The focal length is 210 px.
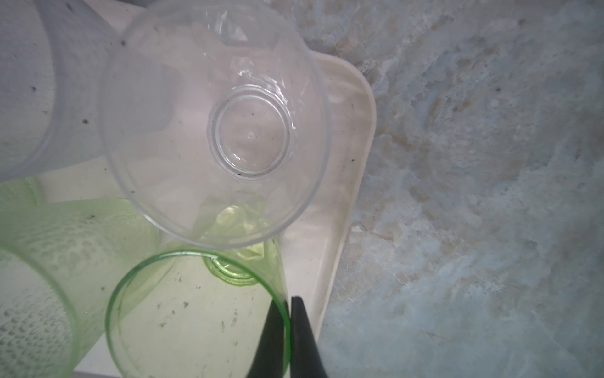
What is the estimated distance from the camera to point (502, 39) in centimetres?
13.7

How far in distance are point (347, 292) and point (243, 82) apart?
16.8cm

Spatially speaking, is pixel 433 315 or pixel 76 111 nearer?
pixel 76 111

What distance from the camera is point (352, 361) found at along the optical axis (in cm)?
19.0

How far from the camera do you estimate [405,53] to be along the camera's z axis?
138 millimetres

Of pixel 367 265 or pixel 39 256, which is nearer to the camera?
pixel 39 256

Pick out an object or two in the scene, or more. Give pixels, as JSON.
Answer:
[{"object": "pale green glass", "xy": [196, 311]}]

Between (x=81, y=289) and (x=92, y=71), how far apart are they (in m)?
0.08

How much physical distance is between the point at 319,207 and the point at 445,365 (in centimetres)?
18.6

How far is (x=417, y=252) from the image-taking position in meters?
0.17

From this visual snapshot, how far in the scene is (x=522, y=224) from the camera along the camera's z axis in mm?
164

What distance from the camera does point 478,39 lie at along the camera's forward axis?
0.448ft

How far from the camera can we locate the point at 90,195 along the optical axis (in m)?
0.15

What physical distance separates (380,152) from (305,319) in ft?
0.38

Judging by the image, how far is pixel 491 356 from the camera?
19.0cm

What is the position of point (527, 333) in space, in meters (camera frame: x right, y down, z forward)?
(0.211, 0.118, 0.185)

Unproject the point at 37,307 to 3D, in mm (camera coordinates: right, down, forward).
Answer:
(-93, 42, 79)

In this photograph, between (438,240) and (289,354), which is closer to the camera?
(289,354)
